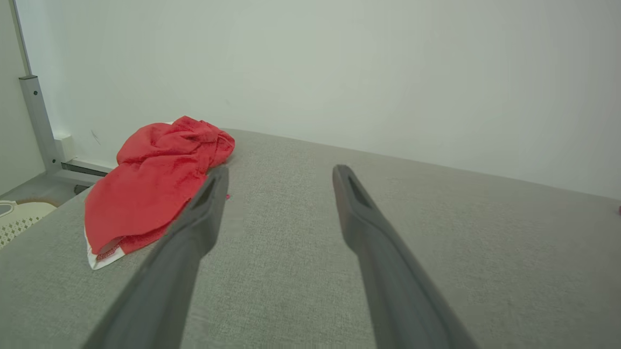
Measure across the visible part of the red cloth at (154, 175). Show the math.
Physical span ~ 20.8 cm
Edge pixels: (92, 249), (200, 121)
Span in pixels = sqrt((200 - 92)**2 + (249 - 121)**2) = 167 px
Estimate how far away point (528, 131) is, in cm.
60.2
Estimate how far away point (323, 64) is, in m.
0.63
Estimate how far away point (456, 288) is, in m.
0.24
